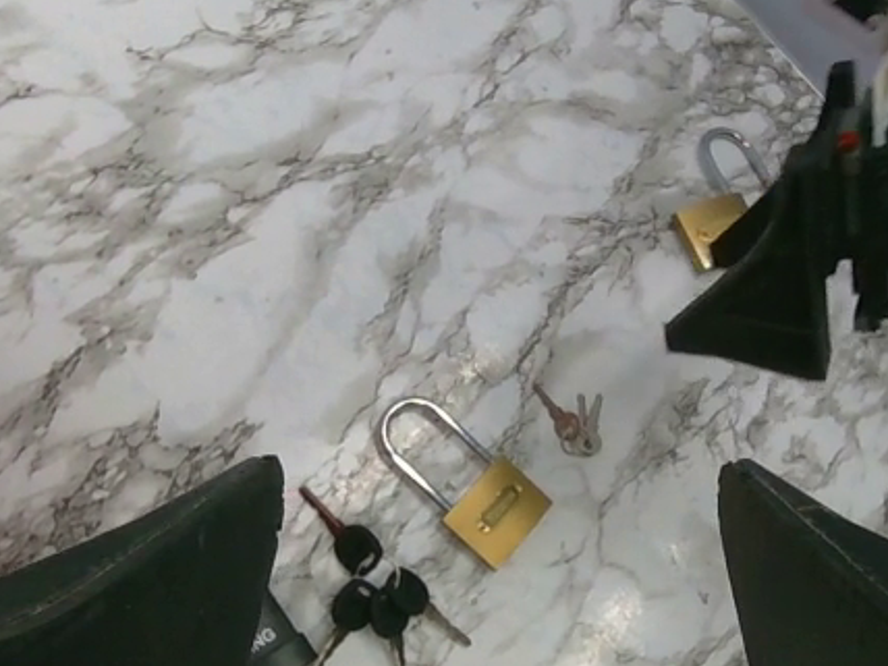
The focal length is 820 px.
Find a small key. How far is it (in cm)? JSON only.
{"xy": [409, 592], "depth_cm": 46.3}
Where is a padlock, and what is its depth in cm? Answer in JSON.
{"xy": [501, 507], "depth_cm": 49.2}
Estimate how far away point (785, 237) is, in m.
0.33
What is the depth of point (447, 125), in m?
0.58
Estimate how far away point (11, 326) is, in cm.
45.0
